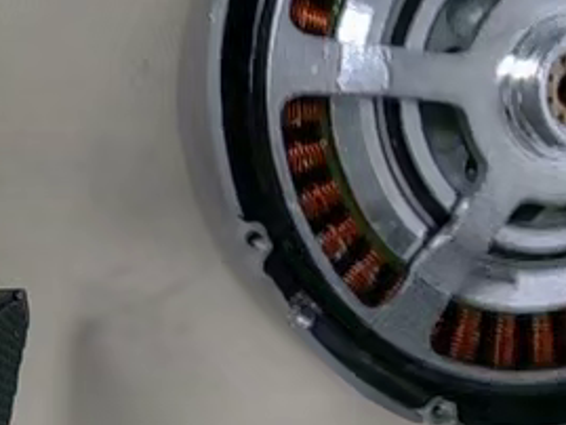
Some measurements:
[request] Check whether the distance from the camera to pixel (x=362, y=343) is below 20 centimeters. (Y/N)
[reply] Y
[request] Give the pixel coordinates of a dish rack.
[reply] dish rack not visible
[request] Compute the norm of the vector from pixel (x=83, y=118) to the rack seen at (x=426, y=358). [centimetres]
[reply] not visible
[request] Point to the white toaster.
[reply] can't see any white toaster
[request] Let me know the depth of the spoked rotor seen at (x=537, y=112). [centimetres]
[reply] 10.7
